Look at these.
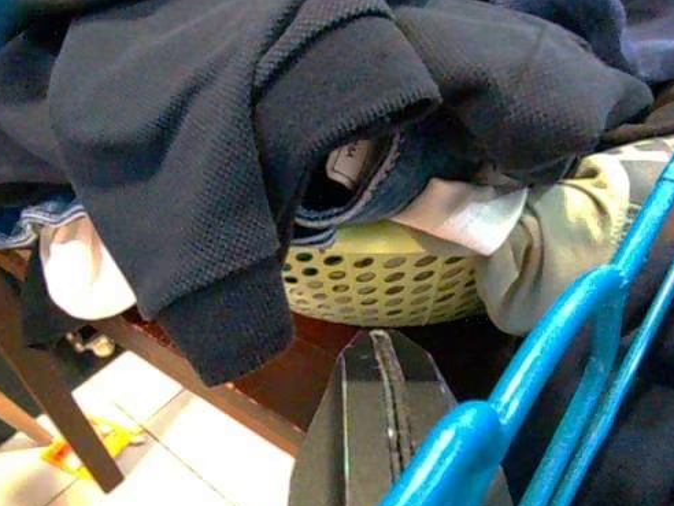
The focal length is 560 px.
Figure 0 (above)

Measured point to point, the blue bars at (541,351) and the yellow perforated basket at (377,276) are 129 mm apart.
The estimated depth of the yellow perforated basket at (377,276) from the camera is 204 mm.
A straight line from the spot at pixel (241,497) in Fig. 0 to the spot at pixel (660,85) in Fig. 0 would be 880 mm long.
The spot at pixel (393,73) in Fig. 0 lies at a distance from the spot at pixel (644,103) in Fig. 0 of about 151 mm.
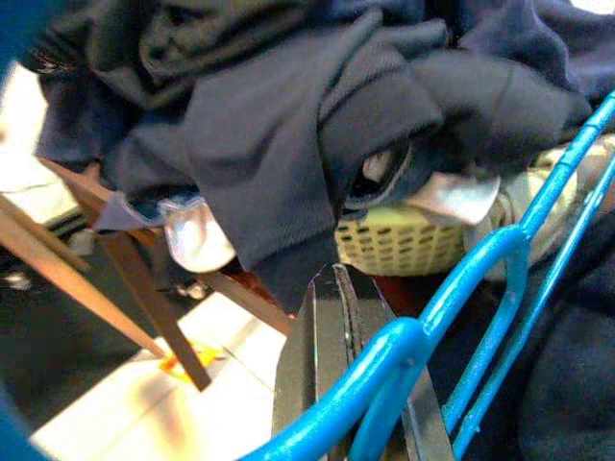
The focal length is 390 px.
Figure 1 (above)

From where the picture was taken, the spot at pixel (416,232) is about 179 mm away.
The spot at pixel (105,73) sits 189 mm from the camera.
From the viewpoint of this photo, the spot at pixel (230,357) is 1060 mm away.
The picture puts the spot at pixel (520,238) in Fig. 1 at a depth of 89 mm.
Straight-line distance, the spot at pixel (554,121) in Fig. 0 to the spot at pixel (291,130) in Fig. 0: 51 mm.
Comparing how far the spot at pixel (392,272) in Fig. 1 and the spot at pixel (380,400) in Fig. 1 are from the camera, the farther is the spot at pixel (392,272) in Fig. 1.
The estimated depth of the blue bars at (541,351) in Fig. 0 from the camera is 76 mm.
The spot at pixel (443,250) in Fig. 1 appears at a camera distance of 196 mm.
